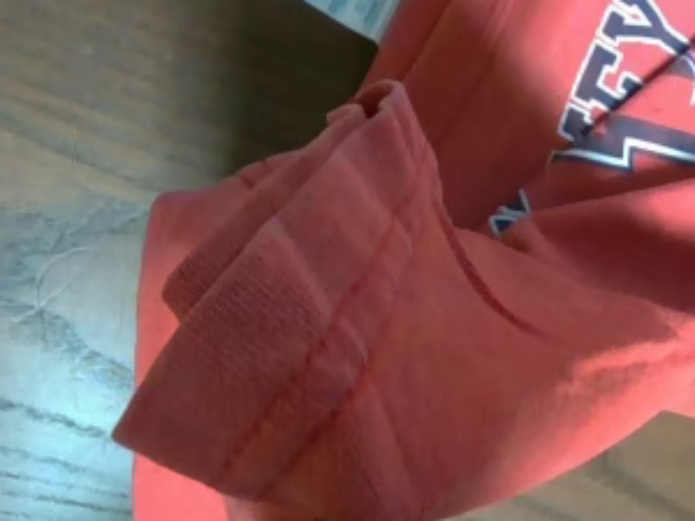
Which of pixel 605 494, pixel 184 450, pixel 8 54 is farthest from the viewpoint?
pixel 605 494

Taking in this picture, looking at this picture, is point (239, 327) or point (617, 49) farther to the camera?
point (617, 49)

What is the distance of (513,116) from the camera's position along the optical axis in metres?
0.25

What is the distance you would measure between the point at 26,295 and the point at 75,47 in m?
0.08

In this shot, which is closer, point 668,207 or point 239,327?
point 239,327

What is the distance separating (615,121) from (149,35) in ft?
0.50

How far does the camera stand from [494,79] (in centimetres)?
24.6

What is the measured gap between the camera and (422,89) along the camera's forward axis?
243 mm

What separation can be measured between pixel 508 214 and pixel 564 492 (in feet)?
0.36

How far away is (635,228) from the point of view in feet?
0.84

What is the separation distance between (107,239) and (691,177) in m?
0.20

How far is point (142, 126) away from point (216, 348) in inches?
6.08

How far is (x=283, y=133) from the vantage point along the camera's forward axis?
24.4 cm

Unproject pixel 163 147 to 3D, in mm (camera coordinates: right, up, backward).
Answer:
(-57, 35, -238)

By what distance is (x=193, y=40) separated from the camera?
236mm

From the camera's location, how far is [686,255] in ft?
0.85

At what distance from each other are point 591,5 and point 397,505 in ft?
0.68

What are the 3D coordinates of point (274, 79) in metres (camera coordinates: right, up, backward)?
(-0.023, 0.057, -0.241)

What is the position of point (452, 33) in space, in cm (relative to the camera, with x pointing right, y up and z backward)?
(3.4, 7.2, -24.2)

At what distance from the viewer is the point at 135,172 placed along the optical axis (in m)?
0.24

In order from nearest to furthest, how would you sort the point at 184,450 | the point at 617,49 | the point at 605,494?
the point at 184,450
the point at 617,49
the point at 605,494

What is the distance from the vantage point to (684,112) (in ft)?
0.83

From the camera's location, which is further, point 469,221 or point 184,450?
point 469,221
